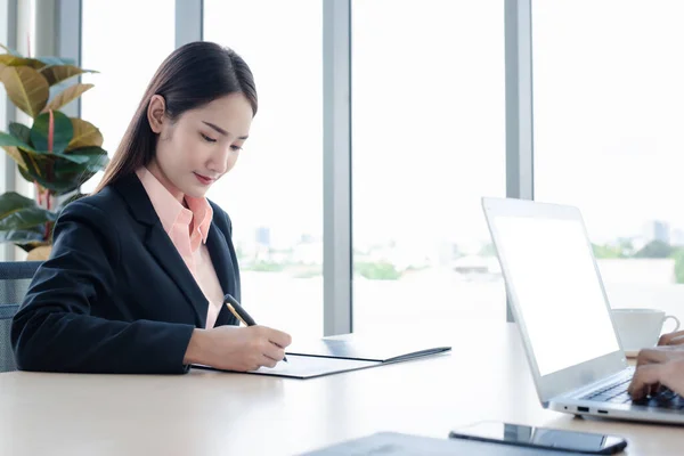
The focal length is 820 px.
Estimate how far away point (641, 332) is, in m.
1.52
